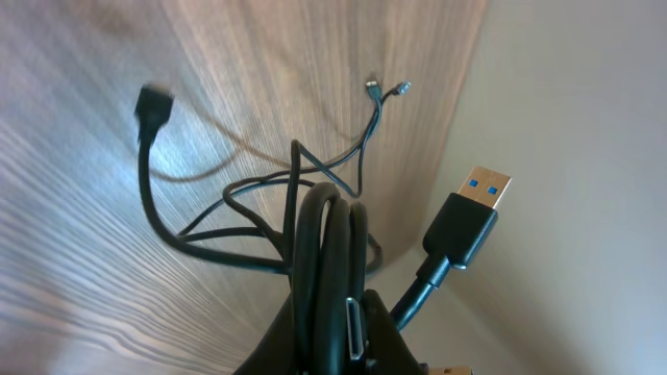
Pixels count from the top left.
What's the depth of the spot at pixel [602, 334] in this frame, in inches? ~23.5 in
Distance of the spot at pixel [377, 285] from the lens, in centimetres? ~100.2 cm
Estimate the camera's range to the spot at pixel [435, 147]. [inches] ~25.6 in
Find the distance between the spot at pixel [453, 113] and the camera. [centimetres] ~60.3 cm
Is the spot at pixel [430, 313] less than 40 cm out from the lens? No
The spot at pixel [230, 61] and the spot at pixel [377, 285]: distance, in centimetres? ~84.8 cm
